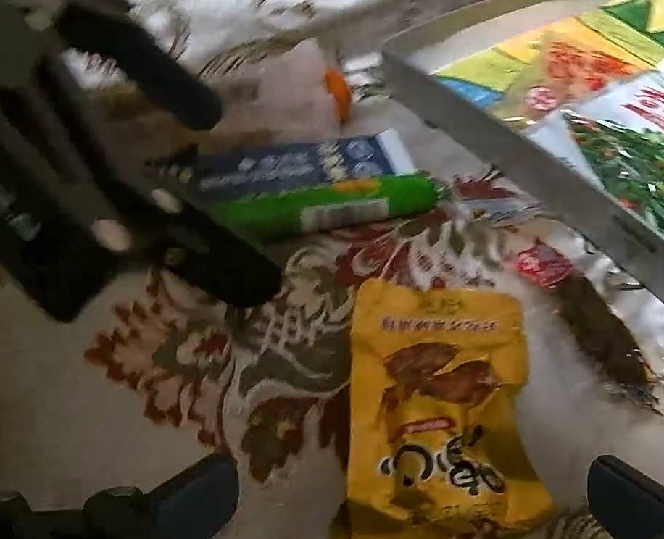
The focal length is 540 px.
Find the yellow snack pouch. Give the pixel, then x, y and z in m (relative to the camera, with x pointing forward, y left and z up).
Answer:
(443,425), at (0.156, -0.033, -0.047)

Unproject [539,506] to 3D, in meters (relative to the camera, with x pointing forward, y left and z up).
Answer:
(0.139, -0.059, -0.069)

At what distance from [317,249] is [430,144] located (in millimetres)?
99

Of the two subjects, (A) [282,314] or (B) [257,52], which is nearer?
(A) [282,314]

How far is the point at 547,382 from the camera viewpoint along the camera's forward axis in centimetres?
17.0

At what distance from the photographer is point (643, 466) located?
14.7 centimetres

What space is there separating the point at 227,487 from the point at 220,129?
6.81 inches

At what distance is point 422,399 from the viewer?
16.5cm

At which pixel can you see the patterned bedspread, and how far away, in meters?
[43, 411], 0.157 meters

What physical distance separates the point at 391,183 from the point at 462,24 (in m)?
0.16

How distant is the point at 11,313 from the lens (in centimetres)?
18.2

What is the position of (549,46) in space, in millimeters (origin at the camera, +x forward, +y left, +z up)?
(265, -114, 127)

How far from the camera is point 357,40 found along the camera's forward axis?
0.33 m

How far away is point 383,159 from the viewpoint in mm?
252

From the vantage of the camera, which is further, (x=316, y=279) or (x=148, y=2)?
(x=148, y=2)

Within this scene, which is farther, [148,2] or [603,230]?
[148,2]

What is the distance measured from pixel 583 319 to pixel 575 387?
0.03 m

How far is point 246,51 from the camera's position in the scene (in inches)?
11.50

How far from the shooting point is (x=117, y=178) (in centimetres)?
10.6
